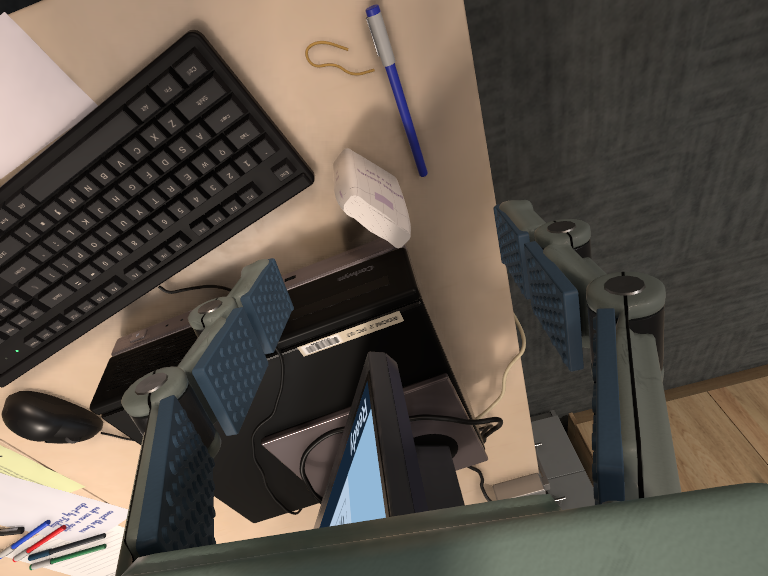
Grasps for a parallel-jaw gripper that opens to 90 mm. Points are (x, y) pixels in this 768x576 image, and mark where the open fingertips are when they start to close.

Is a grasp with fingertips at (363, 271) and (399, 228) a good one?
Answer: No

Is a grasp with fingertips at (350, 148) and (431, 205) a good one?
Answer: No

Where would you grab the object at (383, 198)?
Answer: [[328, 174], [413, 227]]

